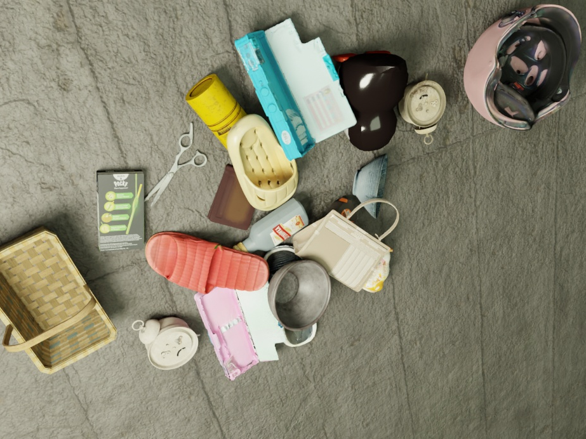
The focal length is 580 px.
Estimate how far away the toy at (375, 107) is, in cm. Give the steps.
Endpoints: (369, 51), (368, 151)
Actual size: about 19.2 cm
Size in the image = sqrt((369 - 368)^2 + (151 - 51)^2) = 100 px
Distance from the camera = focal length * actual size / size in the image = 580 * 19.2 / 100 = 111.4 cm
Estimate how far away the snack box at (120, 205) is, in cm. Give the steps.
Endpoints: (120, 170), (121, 250)
Actual size: about 14.6 cm
Size in the image = sqrt((121 - 120)^2 + (250 - 170)^2) = 80 px
Distance from the camera = focal length * actual size / size in the image = 580 * 14.6 / 80 = 105.8 cm
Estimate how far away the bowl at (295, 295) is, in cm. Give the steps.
Endpoints: (297, 260), (297, 330)
Actual size: about 14.2 cm
Size in the image = 330 - 260 = 70 px
Distance from the camera = focal length * actual size / size in the image = 580 * 14.2 / 70 = 117.7 cm
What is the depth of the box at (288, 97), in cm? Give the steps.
Endpoints: (249, 32), (303, 155)
Actual size: about 24.2 cm
Size in the image = sqrt((303 - 249)^2 + (155 - 32)^2) = 134 px
Distance from the camera = focal length * actual size / size in the image = 580 * 24.2 / 134 = 104.7 cm
